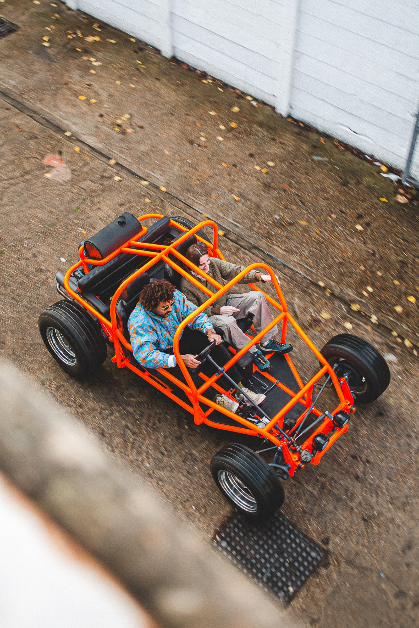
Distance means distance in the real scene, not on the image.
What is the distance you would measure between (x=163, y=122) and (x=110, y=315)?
4.30 m

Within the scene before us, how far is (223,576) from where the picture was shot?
4348mm

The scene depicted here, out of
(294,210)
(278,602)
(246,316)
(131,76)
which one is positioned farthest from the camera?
(131,76)

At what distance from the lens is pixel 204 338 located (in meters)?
4.80

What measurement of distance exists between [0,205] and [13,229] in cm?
45

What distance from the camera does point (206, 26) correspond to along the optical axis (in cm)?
809

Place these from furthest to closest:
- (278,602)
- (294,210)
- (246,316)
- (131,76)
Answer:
(131,76) > (294,210) > (246,316) > (278,602)

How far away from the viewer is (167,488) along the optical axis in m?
4.75

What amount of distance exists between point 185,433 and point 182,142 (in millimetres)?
4421

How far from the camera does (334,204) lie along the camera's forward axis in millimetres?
7184

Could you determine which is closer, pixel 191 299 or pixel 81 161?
pixel 191 299

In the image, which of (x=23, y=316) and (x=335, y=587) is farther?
(x=23, y=316)

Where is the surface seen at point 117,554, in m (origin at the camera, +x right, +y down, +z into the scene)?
(-0.74, 1.94, 4.46)

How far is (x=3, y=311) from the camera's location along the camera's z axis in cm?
586

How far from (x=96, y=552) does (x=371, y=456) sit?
2.52 meters

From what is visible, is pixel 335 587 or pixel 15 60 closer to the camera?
pixel 335 587

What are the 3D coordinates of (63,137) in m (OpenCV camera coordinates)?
(-2.01, -2.44, 7.64)

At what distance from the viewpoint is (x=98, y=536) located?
454 centimetres

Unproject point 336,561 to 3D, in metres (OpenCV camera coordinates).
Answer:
(1.01, 1.98, 4.42)

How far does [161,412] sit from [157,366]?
32.3 inches

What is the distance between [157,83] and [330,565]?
281 inches

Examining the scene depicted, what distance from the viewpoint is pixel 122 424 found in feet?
16.8

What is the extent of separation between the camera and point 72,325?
488 cm
